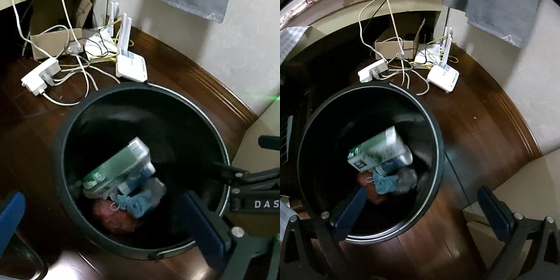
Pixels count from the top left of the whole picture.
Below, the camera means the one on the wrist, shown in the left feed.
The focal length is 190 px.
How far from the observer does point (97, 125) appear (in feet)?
0.990

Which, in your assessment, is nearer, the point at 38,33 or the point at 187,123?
the point at 187,123

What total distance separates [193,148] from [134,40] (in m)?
0.622

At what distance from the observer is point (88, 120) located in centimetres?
26.7

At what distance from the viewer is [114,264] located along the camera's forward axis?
0.353m

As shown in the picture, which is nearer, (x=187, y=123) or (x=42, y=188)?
(x=187, y=123)

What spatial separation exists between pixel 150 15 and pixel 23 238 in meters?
0.850

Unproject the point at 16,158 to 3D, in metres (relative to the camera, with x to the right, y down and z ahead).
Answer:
(-0.318, 0.050, 0.404)

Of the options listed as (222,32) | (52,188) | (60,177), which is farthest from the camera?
(222,32)

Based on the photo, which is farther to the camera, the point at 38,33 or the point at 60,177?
the point at 38,33

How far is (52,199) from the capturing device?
38.5 cm

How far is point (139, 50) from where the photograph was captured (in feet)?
2.377

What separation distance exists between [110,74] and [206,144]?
0.454 m

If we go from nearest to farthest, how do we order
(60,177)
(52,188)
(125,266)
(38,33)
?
(60,177) → (125,266) → (52,188) → (38,33)

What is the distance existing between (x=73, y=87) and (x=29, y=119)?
0.581 feet

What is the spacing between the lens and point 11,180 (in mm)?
373

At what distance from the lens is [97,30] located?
2.319 ft

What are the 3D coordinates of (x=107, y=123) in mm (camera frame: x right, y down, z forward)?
(-56, -29, 320)

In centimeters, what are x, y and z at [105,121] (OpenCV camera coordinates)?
(-5.8, -3.1, 31.1)

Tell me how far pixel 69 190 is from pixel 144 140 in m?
0.223

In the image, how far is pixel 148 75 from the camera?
66.5 centimetres

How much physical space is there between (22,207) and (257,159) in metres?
0.480

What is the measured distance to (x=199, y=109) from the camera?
0.284 meters
